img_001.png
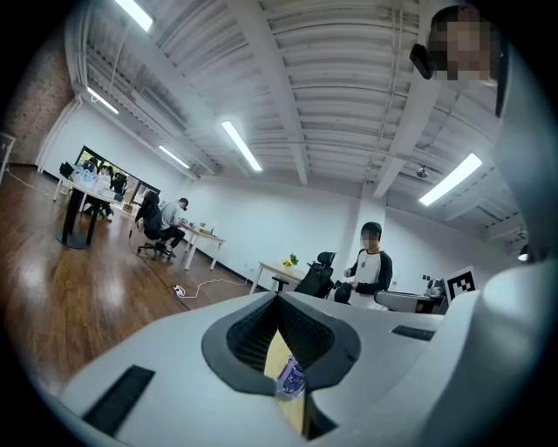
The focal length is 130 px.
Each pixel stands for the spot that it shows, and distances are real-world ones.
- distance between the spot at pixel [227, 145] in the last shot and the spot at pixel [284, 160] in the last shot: 1.4 meters
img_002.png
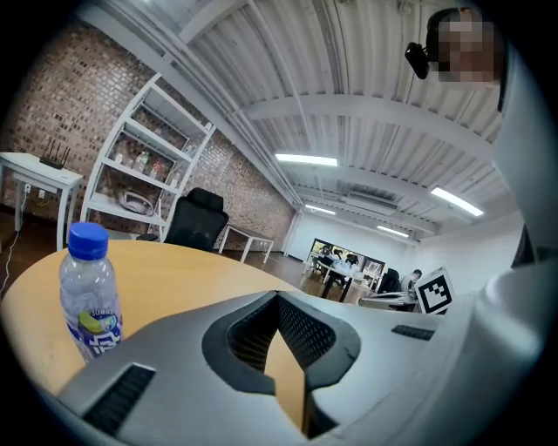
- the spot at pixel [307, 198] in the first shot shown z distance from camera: 2.9 meters
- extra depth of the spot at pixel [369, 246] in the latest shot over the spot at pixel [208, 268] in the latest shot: 4.0 meters
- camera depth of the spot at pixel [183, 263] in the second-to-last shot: 2.3 meters
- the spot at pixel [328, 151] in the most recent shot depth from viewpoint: 2.5 meters
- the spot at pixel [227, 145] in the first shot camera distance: 2.8 meters
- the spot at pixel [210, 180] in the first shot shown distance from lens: 4.3 meters
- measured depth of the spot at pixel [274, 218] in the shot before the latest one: 3.1 meters
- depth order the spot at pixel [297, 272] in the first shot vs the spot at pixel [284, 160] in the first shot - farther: the spot at pixel [284, 160] in the first shot
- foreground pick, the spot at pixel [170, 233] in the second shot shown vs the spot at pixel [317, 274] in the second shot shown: the spot at pixel [170, 233] in the second shot shown
